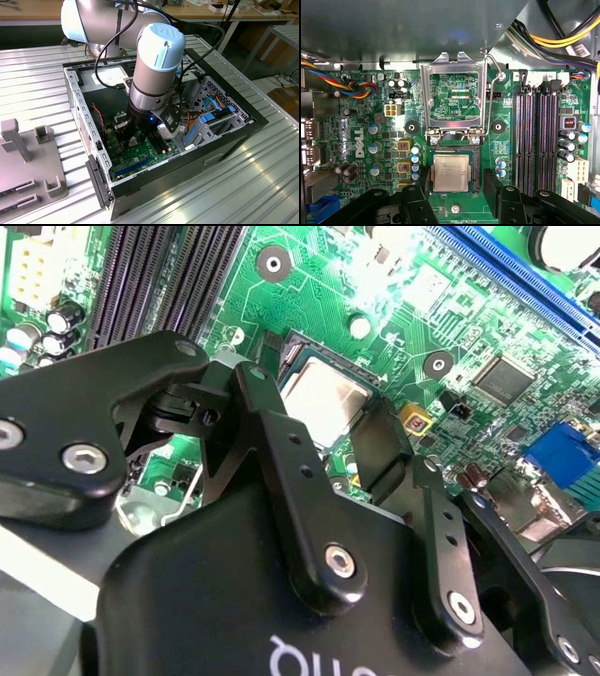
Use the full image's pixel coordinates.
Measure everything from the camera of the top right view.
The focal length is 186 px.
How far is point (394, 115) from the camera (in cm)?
14.7
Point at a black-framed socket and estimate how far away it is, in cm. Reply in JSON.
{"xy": [475, 173], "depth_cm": 16.1}
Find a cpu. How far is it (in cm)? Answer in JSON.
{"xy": [451, 172], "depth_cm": 15.6}
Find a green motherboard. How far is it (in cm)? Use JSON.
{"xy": [503, 140], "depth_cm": 16.1}
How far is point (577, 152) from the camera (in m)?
0.161
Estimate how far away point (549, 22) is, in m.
0.163
